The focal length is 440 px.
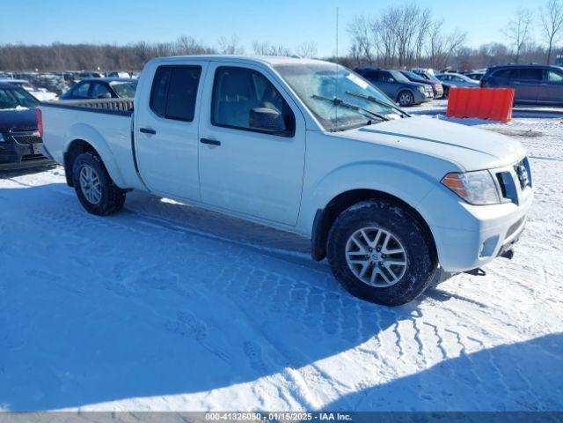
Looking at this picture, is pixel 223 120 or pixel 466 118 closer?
pixel 223 120

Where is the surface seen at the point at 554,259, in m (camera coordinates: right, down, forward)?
(2.70, 0.47, 4.39)

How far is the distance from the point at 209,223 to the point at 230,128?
5.43 feet

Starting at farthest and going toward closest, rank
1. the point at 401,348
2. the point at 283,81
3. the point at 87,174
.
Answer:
1. the point at 87,174
2. the point at 283,81
3. the point at 401,348

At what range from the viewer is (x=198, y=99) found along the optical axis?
442 cm

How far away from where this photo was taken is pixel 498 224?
10.5ft

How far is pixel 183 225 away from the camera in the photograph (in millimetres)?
5457

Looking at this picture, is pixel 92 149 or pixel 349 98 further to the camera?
pixel 92 149

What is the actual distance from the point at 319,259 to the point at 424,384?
1.46 metres

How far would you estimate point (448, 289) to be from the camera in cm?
388

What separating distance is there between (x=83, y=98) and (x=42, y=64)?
7386 cm

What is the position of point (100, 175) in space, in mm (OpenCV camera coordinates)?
(-2268, -447, 5570)

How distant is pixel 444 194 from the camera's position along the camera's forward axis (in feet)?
10.3

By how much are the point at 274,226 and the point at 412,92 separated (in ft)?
58.6

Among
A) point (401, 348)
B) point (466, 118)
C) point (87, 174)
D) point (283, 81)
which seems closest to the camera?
point (401, 348)

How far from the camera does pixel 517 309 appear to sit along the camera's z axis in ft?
11.6

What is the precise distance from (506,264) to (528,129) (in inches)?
419

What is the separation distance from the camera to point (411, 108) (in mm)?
19516

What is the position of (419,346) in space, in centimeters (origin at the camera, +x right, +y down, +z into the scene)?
(96, 95, 311)

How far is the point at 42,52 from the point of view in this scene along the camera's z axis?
254 feet

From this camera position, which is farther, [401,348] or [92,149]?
[92,149]

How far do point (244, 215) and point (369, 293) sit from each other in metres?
1.44

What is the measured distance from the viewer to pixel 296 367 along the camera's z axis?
9.54ft
